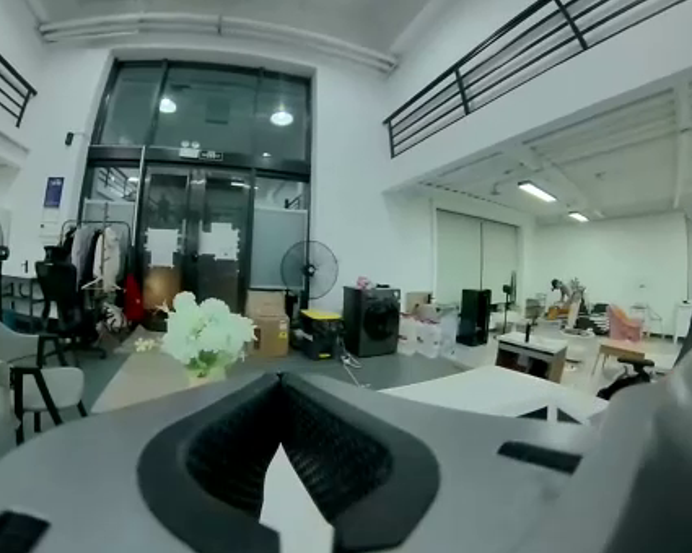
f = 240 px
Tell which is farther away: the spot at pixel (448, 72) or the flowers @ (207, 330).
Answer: The spot at pixel (448, 72) sits farther back.
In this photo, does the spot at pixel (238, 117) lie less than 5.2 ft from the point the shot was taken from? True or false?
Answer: False.
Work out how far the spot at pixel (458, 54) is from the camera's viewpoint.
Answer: Depth: 9.2 ft.
